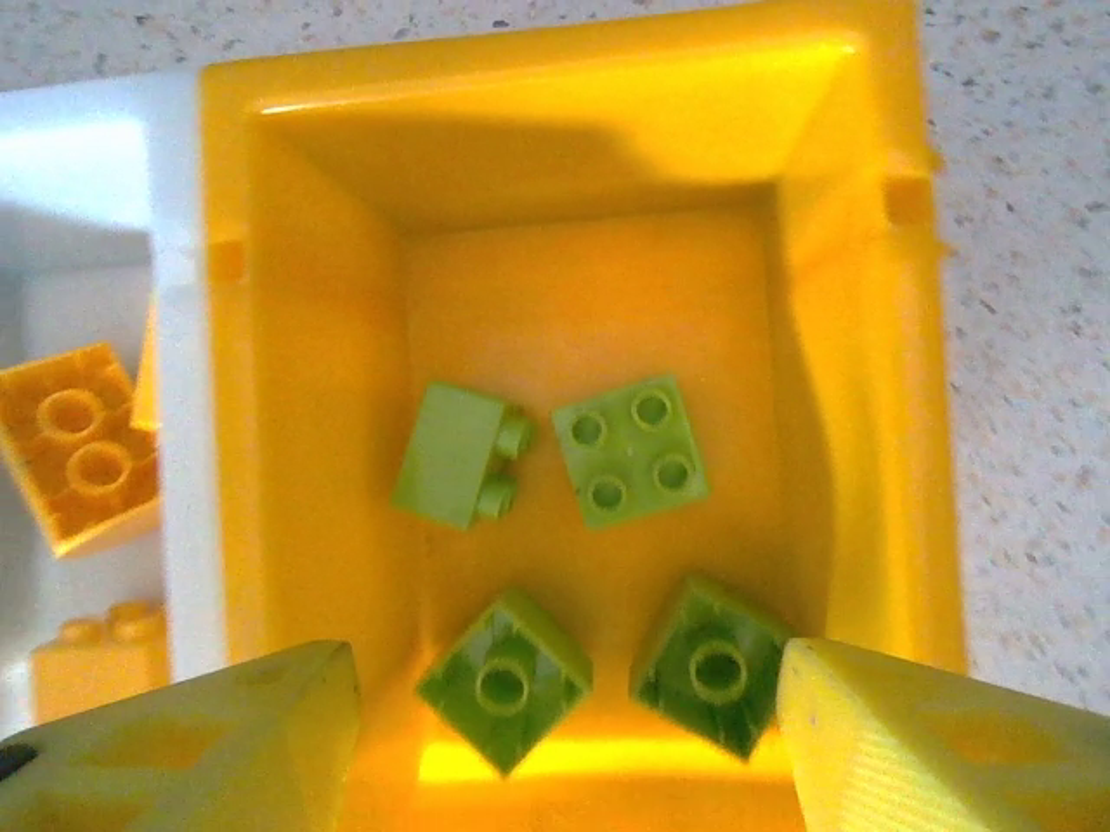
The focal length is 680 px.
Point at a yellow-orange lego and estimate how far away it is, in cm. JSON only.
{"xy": [87, 468], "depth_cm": 17.5}
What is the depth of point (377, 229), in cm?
16.8
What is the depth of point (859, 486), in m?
0.121
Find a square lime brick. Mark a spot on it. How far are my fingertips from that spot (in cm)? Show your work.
Where the fingertips would meet: at (567, 674), depth ≈ 9.3 cm
Square lime brick: at (514, 675), depth ≈ 16.7 cm
Forward = object depth - fingertip depth = 16.7 - 9.3 = 7.4 cm
Right of the fingertips ≈ -1.2 cm
Down from the fingertips ≈ 2.8 cm
Distance = √(forward² + right² + down²) = √(7.4² + (-1.2)² + 2.8²) = 8.0 cm
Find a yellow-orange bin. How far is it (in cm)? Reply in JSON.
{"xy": [541, 221], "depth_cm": 18.0}
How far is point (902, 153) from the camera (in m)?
0.104
